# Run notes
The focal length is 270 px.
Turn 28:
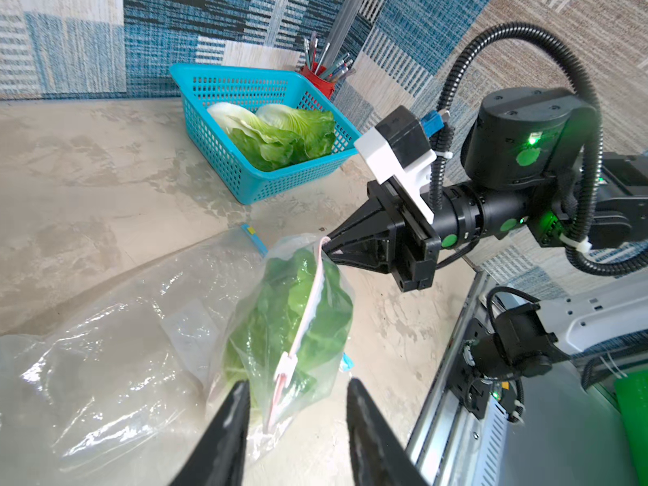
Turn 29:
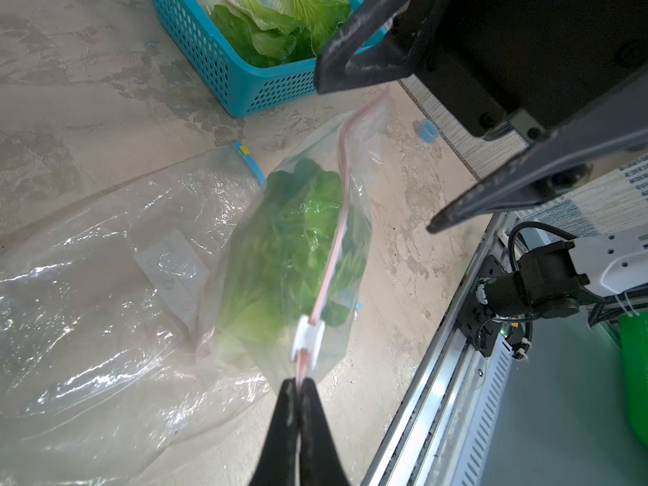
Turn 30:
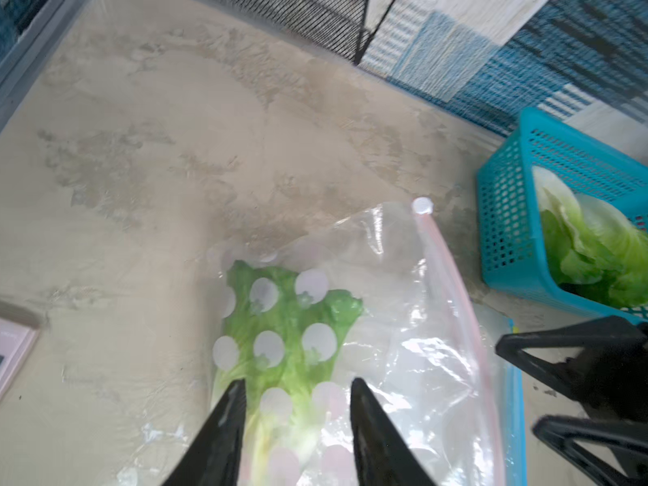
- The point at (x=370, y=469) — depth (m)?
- The estimated depth of the point at (x=370, y=469) from the camera is 0.077 meters.
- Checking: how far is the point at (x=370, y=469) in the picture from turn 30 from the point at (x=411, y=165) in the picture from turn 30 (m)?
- A straight line from the point at (x=370, y=469) in the picture from turn 30 to the point at (x=411, y=165) in the picture from turn 30 would be 0.427 meters long.
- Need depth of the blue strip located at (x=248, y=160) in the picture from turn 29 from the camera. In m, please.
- The blue strip located at (x=248, y=160) in the picture from turn 29 sits 0.362 meters from the camera.
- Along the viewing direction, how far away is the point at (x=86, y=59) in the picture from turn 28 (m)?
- Looking through the camera, the point at (x=86, y=59) in the picture from turn 28 is about 0.407 meters away.
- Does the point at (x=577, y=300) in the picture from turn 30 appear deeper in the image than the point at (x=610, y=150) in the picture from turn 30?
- No.
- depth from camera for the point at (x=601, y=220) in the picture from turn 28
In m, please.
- The distance from the camera to the point at (x=601, y=220) in the picture from turn 28 is 0.264 meters.
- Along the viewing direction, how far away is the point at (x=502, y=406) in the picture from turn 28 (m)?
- The point at (x=502, y=406) in the picture from turn 28 appears at a camera distance of 0.518 meters.
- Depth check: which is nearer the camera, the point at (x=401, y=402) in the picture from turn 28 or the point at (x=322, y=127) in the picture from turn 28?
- Comparing how far the point at (x=401, y=402) in the picture from turn 28 and the point at (x=322, y=127) in the picture from turn 28 are from the camera, the nearer is the point at (x=401, y=402) in the picture from turn 28.
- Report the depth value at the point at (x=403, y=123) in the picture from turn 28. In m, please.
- Along the camera's viewing axis, the point at (x=403, y=123) in the picture from turn 28 is 0.201 meters out.
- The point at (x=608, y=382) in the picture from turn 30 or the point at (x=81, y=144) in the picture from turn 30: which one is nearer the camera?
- Comparing the point at (x=608, y=382) in the picture from turn 30 and the point at (x=81, y=144) in the picture from turn 30, the smaller distance from the camera belongs to the point at (x=608, y=382) in the picture from turn 30.
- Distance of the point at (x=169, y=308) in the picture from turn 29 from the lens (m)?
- The distance between the lens and the point at (x=169, y=308) in the picture from turn 29 is 0.253 meters.
